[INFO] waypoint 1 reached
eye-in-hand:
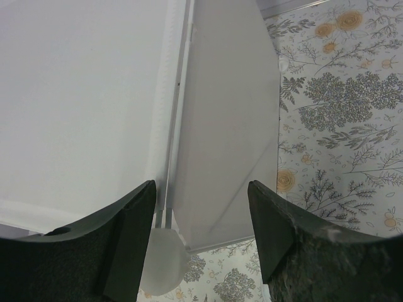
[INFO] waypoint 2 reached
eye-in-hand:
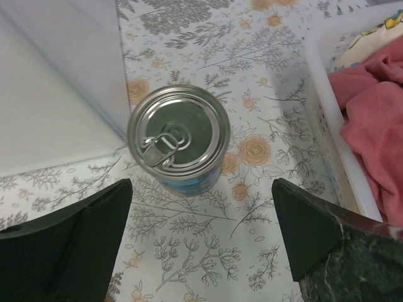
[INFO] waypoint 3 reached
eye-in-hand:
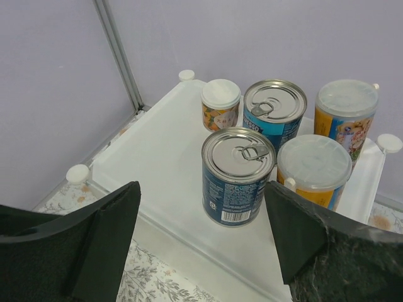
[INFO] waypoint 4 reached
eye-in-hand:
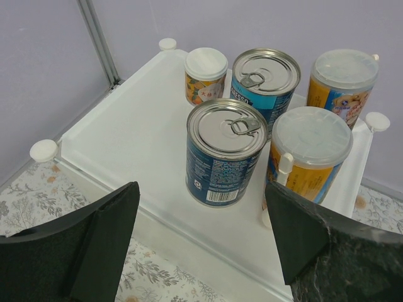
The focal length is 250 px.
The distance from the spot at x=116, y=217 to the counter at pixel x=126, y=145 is 27.0 cm.
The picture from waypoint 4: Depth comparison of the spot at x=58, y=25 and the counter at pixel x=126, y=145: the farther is the spot at x=58, y=25.
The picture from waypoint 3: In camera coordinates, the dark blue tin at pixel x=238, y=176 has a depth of 26.7 cm.
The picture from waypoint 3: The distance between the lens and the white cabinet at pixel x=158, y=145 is 43.4 cm.
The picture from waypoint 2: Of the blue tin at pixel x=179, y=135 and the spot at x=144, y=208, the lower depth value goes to the blue tin at pixel x=179, y=135.
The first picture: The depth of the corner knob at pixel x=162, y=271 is 15.1 cm.
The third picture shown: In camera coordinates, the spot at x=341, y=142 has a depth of 29.6 cm.
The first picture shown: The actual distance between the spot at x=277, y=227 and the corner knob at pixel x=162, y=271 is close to 9.1 cm.
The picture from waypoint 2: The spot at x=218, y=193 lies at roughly 29.7 cm from the camera.
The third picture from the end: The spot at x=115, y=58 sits 30.9 cm from the camera.
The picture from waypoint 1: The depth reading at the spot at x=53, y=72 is 23.7 cm.
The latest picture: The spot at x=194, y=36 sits 61.1 cm from the camera.
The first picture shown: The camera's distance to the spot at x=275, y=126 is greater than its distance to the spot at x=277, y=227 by 32.2 cm.
